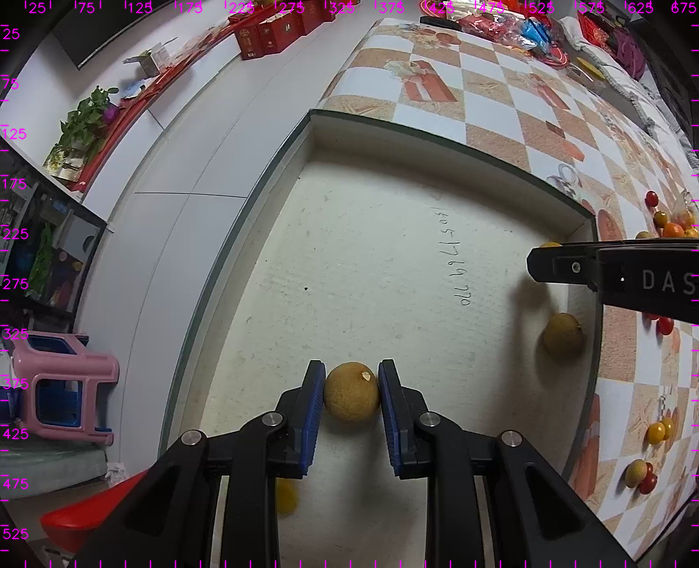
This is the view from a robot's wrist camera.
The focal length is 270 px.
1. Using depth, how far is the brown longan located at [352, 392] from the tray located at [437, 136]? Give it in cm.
About 15.0 cm.
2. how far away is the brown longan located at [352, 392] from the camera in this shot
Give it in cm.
About 10.3 cm.
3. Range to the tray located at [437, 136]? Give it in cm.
About 13.7 cm.
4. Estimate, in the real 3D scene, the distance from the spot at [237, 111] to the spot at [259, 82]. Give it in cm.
About 27.5 cm.
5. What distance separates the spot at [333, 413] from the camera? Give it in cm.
About 10.7 cm.
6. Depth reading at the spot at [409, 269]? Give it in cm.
About 14.7 cm.
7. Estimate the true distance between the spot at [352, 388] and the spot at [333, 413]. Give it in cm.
About 1.5 cm.
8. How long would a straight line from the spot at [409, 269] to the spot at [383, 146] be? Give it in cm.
About 8.6 cm.
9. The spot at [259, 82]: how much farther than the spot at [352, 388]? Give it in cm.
About 94.4 cm.
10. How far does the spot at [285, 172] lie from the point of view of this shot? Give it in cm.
About 14.5 cm.
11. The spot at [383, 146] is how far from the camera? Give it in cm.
About 15.9 cm.
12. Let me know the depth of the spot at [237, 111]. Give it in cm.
About 98.6 cm.
